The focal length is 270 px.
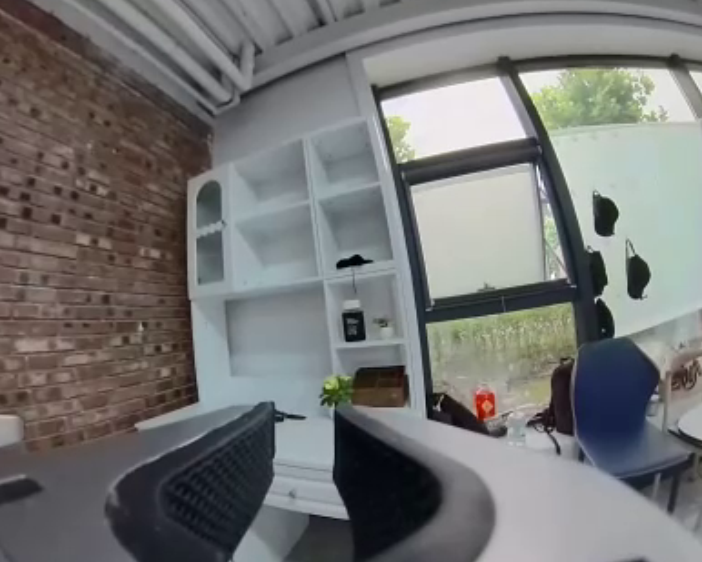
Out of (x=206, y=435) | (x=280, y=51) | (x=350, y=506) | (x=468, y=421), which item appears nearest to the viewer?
(x=206, y=435)

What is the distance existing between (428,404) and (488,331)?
51.4 cm

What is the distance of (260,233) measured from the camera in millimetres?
1320

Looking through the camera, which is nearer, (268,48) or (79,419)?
(79,419)

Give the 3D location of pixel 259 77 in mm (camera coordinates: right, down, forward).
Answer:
(-560, -1338, 1463)

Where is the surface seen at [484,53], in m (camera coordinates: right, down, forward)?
(0.943, -1.475, 1.448)

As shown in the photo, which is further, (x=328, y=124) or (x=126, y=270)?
(x=328, y=124)

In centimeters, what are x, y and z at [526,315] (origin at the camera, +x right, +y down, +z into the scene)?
(97.6, 19.4, 143.3)

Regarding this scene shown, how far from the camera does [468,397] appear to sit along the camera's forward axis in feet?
4.865

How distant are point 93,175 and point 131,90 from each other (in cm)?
58.7

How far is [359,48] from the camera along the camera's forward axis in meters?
1.417

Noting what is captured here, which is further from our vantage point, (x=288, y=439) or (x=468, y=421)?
(x=468, y=421)

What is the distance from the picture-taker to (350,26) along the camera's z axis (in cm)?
131.9

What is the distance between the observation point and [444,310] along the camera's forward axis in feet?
4.813

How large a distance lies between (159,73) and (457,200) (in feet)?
6.282

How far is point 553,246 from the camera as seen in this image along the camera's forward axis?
1.460 m

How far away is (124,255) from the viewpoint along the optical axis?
0.942 metres

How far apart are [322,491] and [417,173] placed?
158.2cm

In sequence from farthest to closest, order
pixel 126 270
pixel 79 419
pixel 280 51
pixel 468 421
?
1. pixel 280 51
2. pixel 468 421
3. pixel 126 270
4. pixel 79 419

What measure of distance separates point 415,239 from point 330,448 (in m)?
1.164

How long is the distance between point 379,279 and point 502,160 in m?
1.145

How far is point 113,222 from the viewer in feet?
2.925

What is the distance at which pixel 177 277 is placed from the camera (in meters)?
1.239
